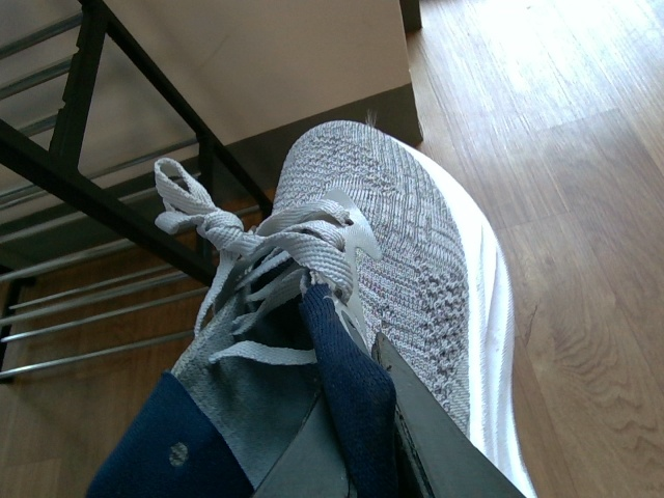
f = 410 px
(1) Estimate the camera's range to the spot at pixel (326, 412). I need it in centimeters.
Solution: 6.9
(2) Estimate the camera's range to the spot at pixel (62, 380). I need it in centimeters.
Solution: 79.7
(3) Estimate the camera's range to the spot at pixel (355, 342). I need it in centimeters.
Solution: 7.9
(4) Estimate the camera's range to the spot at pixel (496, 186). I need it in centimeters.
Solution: 61.6
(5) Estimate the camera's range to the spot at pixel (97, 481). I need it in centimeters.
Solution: 10.2
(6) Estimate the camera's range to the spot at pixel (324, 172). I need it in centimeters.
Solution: 18.2
